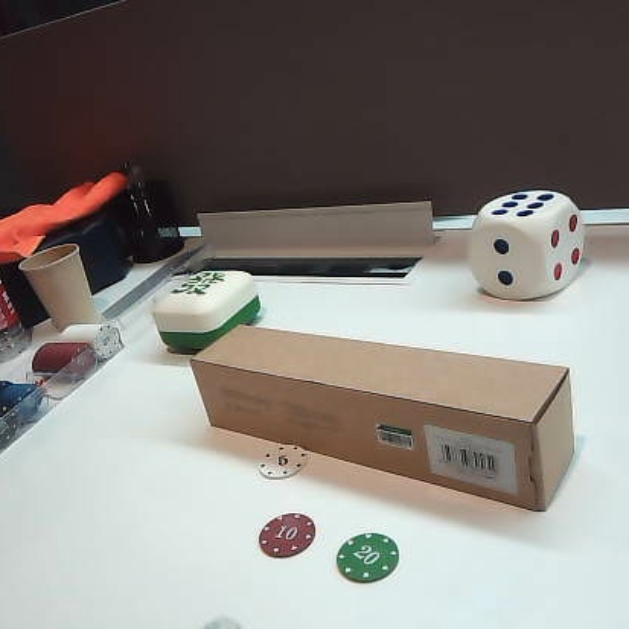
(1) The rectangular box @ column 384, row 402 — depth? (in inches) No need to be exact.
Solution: 18 inches.
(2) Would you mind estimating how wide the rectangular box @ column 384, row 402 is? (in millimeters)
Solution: roughly 91 millimeters
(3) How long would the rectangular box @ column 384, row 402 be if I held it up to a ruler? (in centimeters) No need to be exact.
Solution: It's 29 centimeters long.
